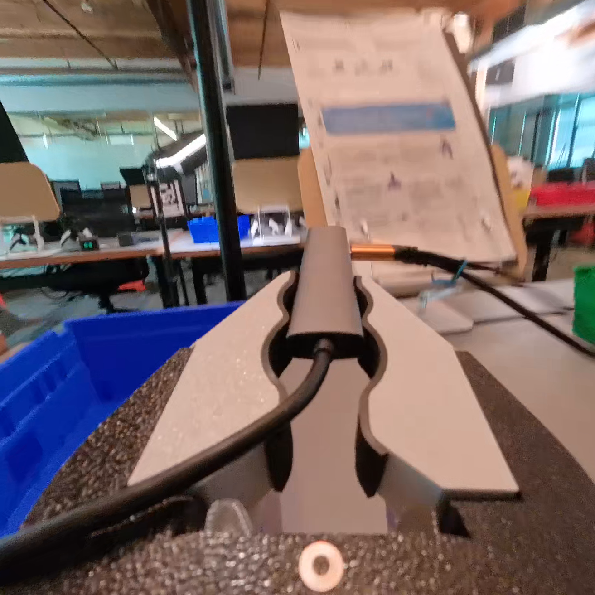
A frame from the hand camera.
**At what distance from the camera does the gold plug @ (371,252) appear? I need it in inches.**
6.8

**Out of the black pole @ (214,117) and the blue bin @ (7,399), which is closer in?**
blue bin

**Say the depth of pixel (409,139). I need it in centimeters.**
55.9

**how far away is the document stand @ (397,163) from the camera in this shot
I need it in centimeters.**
54.7

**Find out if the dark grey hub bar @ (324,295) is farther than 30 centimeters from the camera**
No.

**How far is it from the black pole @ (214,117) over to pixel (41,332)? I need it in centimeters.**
284.0

